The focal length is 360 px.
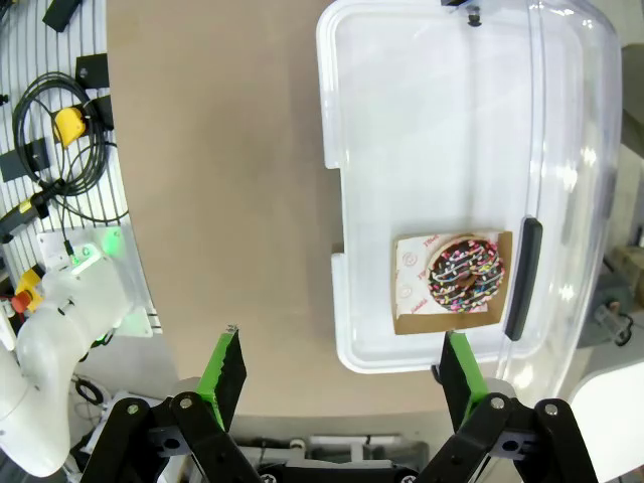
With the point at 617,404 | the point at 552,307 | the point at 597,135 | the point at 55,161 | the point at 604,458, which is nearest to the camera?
the point at 597,135

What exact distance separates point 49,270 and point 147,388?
1.44 metres

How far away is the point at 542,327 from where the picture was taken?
1.517 feet

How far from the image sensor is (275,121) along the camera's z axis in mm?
378

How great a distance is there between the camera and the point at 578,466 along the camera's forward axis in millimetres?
60

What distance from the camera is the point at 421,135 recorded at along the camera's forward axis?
1.217ft

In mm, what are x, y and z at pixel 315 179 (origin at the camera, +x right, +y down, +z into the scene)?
(-8, -78, 402)

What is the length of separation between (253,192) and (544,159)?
35.1cm

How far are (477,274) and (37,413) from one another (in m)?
0.59

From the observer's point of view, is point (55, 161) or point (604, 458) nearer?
point (55, 161)

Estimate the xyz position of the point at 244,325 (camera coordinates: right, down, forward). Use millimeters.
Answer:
(-107, 105, 484)

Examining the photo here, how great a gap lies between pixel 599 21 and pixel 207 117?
19.49 inches

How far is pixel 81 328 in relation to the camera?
480 millimetres

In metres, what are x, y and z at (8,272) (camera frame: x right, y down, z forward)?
(-0.741, 0.055, 0.631)

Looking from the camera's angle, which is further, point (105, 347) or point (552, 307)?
point (105, 347)

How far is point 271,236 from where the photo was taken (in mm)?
432

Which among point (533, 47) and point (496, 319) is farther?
point (496, 319)

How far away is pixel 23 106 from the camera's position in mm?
468

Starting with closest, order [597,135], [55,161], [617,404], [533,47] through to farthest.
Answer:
1. [533,47]
2. [597,135]
3. [55,161]
4. [617,404]

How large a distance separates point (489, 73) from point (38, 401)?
2.274 ft

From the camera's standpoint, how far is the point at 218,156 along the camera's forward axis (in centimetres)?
39.5

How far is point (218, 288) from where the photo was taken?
18.21 inches

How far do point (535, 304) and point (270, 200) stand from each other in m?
0.38
